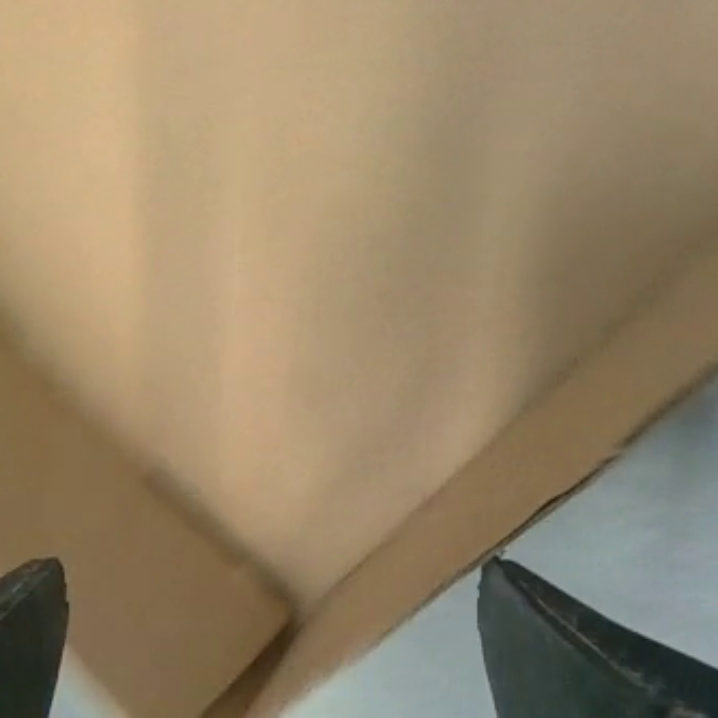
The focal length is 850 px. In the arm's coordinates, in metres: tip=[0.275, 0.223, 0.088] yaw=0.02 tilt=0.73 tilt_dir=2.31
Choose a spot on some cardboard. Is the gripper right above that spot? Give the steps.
Cardboard: pixel (314, 254)
Spot straight below the gripper: (418, 456)
Error right in the image ≈ -0.027 m
Error up in the image ≈ 0.048 m
Image right, in the arm's axes = (cos(yaw), sin(yaw)) = (cos(0.02), sin(0.02)) = (1.000, 0.020)
Image up, in the arm's axes = (-sin(yaw), cos(yaw)) = (-0.020, 1.000)
Move = error right * image right + error up * image up = -0.027 * (1.000, 0.020) + 0.048 * (-0.020, 1.000) = (-0.028, 0.047) m
Goal = tip + move = (0.275, 0.223) + (-0.028, 0.047) = (0.247, 0.270) m
Length of the move = sqrt((-0.028)^2 + 0.047^2) = 0.055 m
Lined up (within 0.02 m)? 0.055 >= 0.02, so no
